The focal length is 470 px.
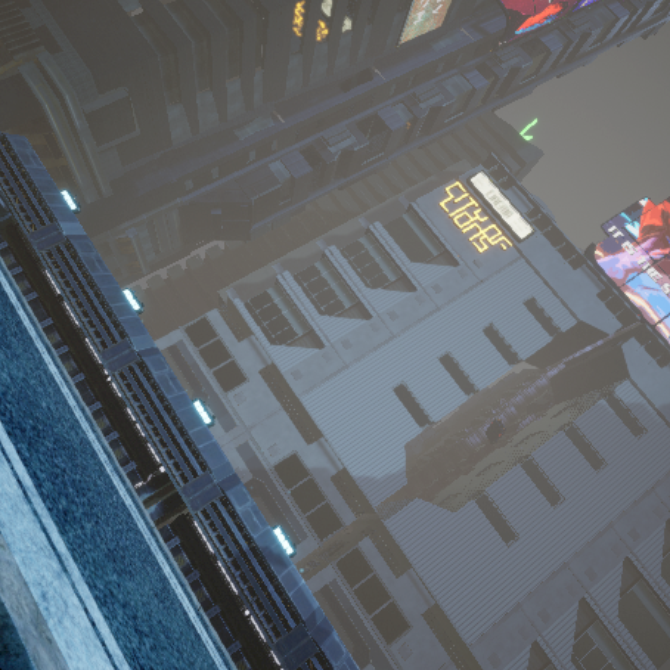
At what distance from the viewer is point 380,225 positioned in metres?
53.8

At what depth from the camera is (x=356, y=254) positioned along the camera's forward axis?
172 feet

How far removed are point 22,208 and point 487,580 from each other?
44.0 meters

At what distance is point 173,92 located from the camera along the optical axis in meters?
38.7

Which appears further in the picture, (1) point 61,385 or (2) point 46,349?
(2) point 46,349

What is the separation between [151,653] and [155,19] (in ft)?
142

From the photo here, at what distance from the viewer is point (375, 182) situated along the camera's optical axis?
74458 mm

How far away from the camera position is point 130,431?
16.4 m

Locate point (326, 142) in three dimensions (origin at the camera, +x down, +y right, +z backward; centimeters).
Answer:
(-1911, -116, -4971)

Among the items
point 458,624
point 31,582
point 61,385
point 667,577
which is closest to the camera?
point 31,582

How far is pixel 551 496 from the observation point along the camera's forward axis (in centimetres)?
4604

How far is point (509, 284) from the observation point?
54140mm

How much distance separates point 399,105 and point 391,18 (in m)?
8.11

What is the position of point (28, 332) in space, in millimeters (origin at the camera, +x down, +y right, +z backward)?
(-28, -4088, -5890)

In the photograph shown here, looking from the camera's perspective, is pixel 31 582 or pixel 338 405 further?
pixel 338 405

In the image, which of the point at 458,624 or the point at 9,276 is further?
the point at 458,624

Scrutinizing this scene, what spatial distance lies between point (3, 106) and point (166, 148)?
13630 millimetres

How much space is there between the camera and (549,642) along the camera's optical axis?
133ft

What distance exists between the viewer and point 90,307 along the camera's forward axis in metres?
17.6

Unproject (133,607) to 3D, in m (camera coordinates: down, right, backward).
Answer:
(2.13, -1.57, -3.35)

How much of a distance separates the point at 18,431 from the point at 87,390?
609 inches

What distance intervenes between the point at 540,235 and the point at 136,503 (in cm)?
5886

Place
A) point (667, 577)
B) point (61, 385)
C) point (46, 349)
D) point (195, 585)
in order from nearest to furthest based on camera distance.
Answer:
point (61, 385), point (46, 349), point (195, 585), point (667, 577)
